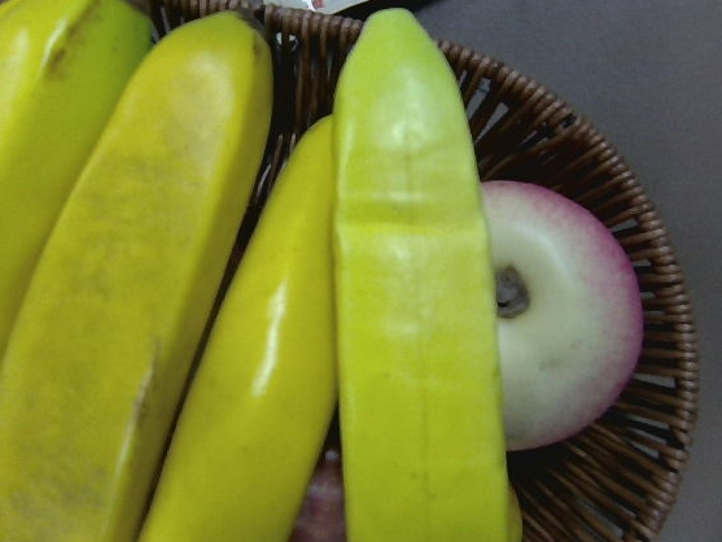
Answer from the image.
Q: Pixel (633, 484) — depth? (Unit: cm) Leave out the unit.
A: 19.8
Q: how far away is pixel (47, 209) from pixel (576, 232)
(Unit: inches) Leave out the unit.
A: 5.2
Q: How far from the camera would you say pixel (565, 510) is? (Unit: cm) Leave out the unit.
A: 21.1
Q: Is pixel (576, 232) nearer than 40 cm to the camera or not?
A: yes
